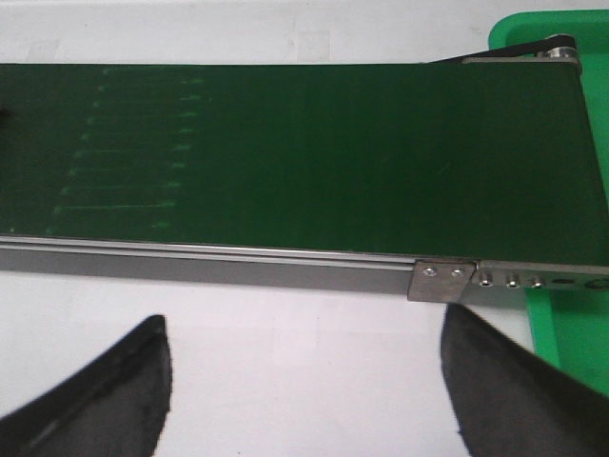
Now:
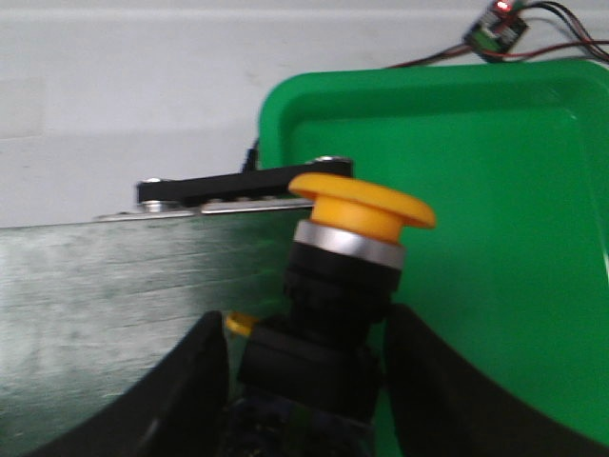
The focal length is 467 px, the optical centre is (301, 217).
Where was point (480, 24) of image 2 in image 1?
out of view
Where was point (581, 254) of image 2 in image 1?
out of view
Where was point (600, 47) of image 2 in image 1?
out of view
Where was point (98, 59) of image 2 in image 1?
[366, 20]
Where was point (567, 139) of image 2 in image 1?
out of view
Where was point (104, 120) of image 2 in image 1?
[368, 53]
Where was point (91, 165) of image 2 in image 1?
hidden
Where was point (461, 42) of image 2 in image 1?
out of view
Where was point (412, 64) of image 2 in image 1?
out of view
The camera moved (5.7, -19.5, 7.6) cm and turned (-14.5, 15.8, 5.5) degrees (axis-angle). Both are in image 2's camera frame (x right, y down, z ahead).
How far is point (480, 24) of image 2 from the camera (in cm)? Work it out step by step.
In image 1: out of view, so can't triangulate
Depth by eye: about 35.2 cm
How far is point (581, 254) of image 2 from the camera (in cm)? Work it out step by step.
In image 1: out of view, so can't triangulate
Depth by eye: about 32.8 cm
